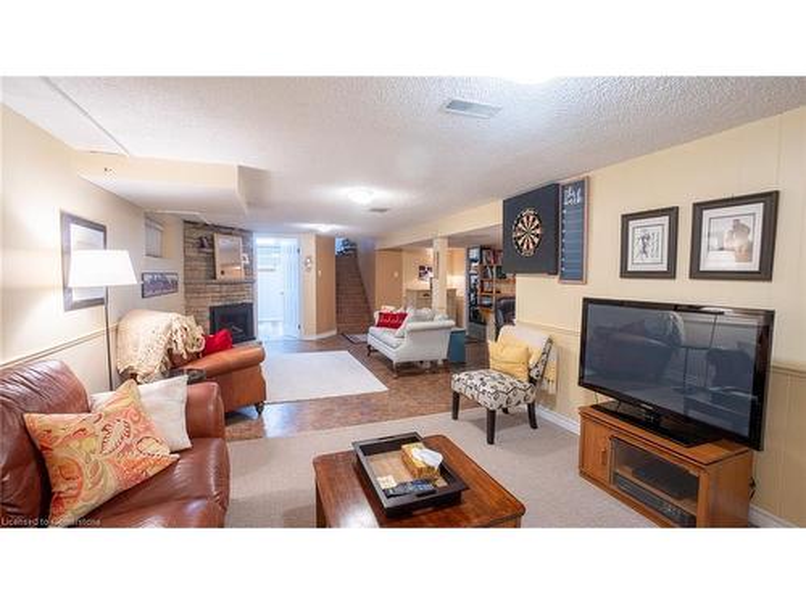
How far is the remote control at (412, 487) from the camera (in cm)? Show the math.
Edges: (383, 490), (436, 487)
Real span across the view: about 21.3 cm
Span in pixels = sqrt((436 - 383)^2 + (490 - 487)^2) = 53 px
Focal length: about 350 px
Distance from the camera = focal length * real span / span in pixels = 350 * 21.3 / 53 = 140.7 cm
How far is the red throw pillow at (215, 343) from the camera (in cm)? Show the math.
Edges: (202, 347), (232, 339)
Real span across the view: about 29.3 cm
Span in pixels = sqrt((232 - 202)^2 + (347 - 339)^2) = 31 px
Distance from the camera = focal length * real span / span in pixels = 350 * 29.3 / 31 = 330.8 cm
